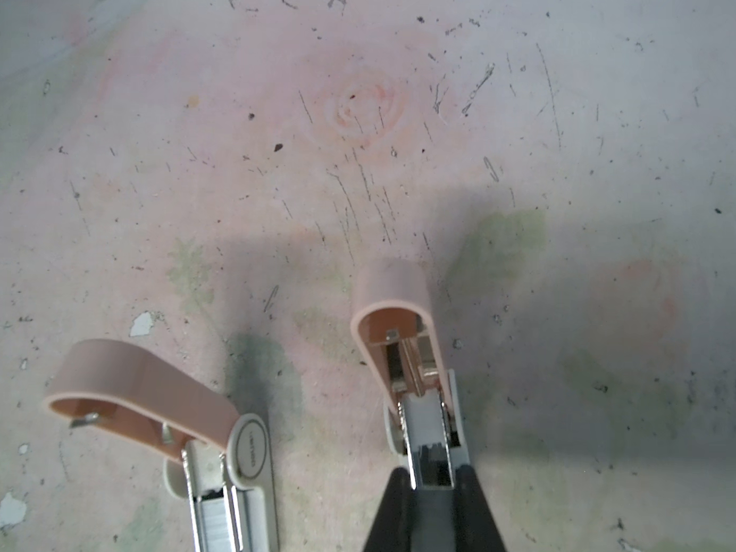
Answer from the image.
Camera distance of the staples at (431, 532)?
about 7.7 cm
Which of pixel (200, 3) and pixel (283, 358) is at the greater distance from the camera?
pixel (200, 3)
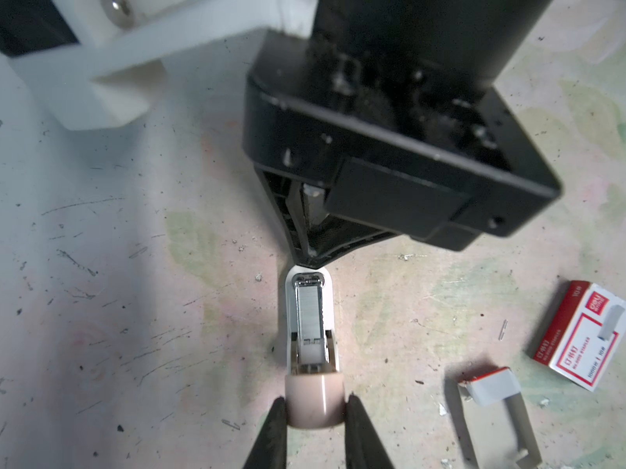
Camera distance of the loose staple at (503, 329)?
about 15.7 cm
